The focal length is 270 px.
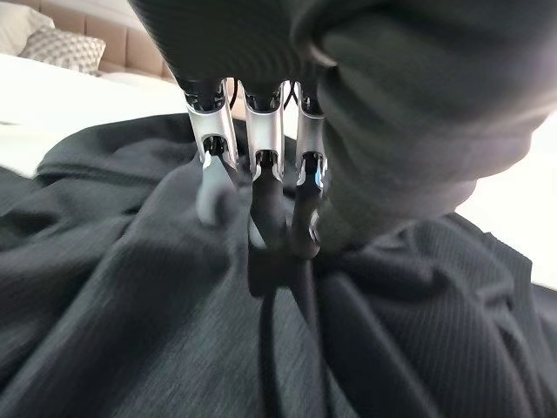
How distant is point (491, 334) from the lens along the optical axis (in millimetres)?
82

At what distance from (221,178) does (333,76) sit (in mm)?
73

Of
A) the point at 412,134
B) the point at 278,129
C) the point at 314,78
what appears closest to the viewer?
the point at 412,134

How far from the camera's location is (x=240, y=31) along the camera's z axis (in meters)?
0.065

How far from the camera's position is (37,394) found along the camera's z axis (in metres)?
0.060

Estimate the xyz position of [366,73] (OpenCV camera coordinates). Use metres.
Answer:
(0.015, -0.028, 0.051)

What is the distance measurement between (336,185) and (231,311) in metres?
0.047

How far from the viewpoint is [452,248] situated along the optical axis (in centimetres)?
12.6

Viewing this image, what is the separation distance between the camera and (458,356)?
0.251 ft

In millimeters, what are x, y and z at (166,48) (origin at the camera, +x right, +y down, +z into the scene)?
(-33, -48, 74)

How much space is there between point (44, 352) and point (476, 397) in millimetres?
107

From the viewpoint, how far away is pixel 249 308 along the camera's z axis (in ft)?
0.264

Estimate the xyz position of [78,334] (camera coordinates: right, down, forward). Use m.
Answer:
(-0.050, 0.027, 0.065)

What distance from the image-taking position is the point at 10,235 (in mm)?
96

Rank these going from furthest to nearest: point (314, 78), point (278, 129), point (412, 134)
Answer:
point (278, 129)
point (314, 78)
point (412, 134)

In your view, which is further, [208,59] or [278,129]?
[278,129]

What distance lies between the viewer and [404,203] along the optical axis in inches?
2.45

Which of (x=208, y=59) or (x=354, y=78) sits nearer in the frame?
(x=354, y=78)

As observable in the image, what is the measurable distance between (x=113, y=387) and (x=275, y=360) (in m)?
0.039

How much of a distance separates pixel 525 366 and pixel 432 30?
0.098 m

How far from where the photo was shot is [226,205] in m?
0.114

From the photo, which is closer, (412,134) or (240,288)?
(412,134)
